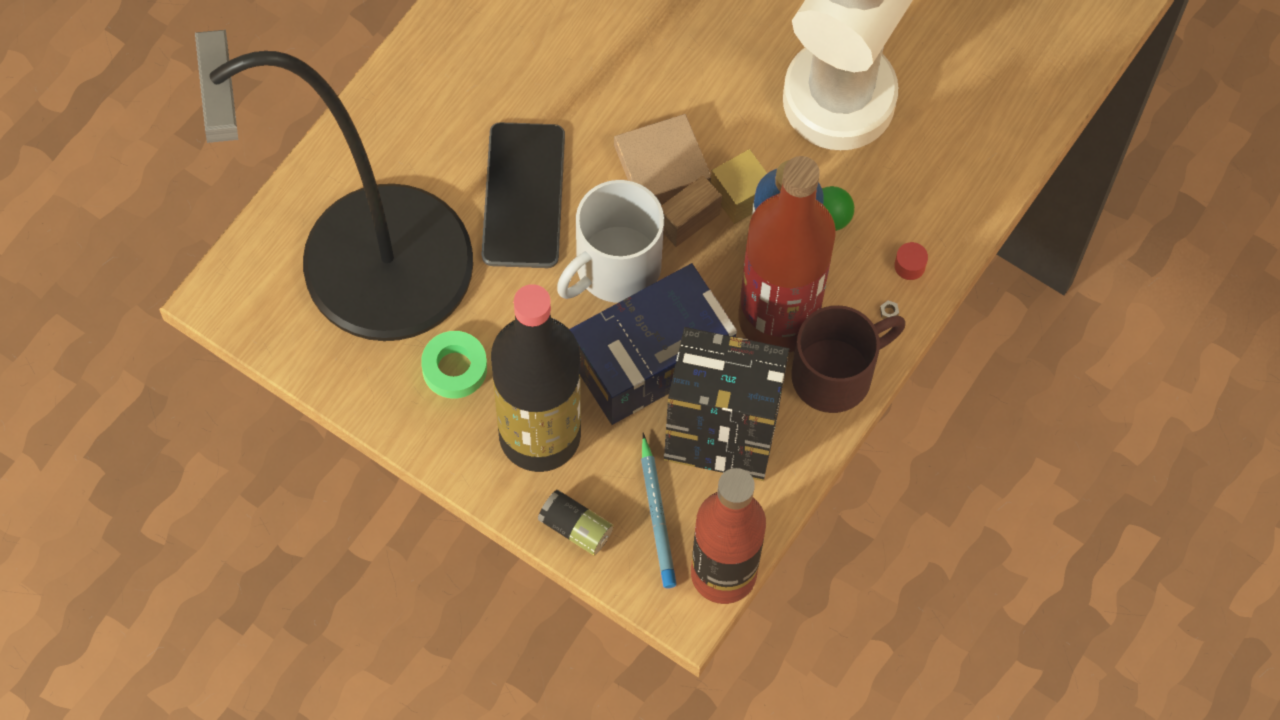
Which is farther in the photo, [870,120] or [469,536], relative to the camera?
[469,536]

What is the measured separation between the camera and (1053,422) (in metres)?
3.200

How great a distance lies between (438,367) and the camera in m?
2.413

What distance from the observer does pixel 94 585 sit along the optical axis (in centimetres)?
310.2

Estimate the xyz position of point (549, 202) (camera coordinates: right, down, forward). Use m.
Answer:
(-0.086, -0.150, 2.471)

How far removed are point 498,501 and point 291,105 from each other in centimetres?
113.7

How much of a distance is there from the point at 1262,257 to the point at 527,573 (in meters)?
1.017

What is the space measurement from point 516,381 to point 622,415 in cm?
21.2

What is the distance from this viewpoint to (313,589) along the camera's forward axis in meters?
3.104

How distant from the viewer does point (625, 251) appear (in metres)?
2.457

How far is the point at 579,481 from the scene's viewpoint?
2372mm

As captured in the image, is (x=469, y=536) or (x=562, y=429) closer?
(x=562, y=429)

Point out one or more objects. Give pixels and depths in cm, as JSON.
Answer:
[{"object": "battery", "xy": [575, 522], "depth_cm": 232.3}, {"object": "box", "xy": [662, 157], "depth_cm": 247.7}]

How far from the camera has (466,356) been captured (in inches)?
95.18

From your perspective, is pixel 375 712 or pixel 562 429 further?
pixel 375 712

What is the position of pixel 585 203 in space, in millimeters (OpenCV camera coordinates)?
(-50, -144, 2380)

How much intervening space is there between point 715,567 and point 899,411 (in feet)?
3.291

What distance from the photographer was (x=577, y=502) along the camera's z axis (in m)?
2.338
